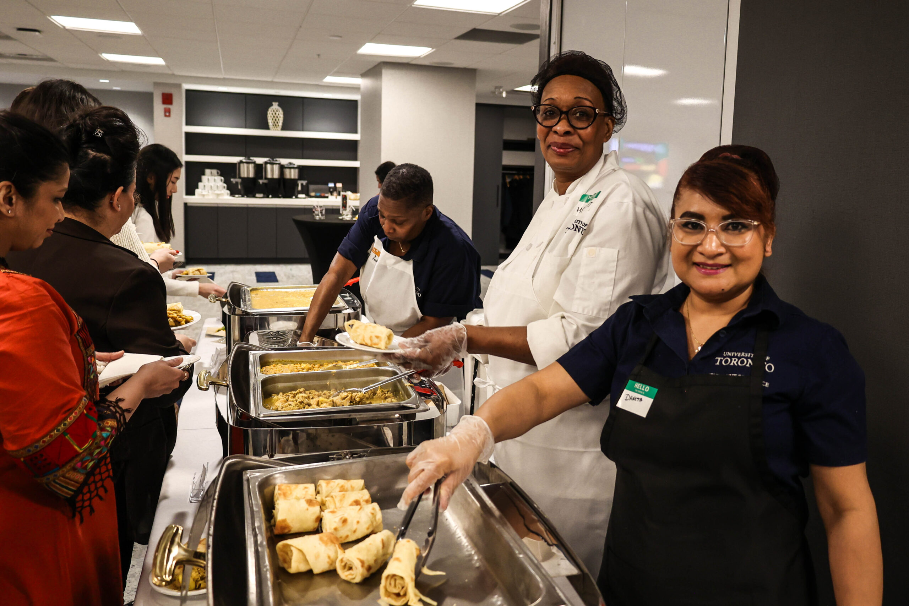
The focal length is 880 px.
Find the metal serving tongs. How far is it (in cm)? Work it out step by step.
Location: (431, 527)
Edges: (414, 579), (436, 480)
Apparent span = sqrt((436 - 414)^2 + (579 - 480)^2) = 101 px
Actual span: about 14.7 cm
Depth = focal length * actual span / apparent span = 880 * 14.7 / 101 = 128.1 cm
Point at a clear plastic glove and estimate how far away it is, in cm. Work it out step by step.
Location: (447, 460)
Edges: (398, 503), (487, 425)
Apparent span = sqrt((487 - 398)^2 + (503 - 425)^2) = 118 px
Actual span: about 18.0 cm
Depth = focal length * actual span / apparent span = 880 * 18.0 / 118 = 134.2 cm
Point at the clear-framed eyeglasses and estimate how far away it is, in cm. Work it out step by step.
Location: (721, 231)
Edges: (670, 230), (755, 231)
Apparent span = sqrt((755 - 670)^2 + (231 - 230)^2) = 85 px
Actual span: about 13.1 cm
Depth = focal length * actual span / apparent span = 880 * 13.1 / 85 = 135.6 cm
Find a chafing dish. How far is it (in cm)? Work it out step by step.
Location: (321, 420)
Edges: (199, 387), (443, 421)
Apparent span = sqrt((443 - 199)^2 + (421 - 387)^2) = 246 px
Actual span: about 49.3 cm
Depth = focal length * actual span / apparent span = 880 * 49.3 / 246 = 176.4 cm
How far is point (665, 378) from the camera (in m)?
1.370
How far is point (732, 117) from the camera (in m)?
1.970
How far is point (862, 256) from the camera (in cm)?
159.5
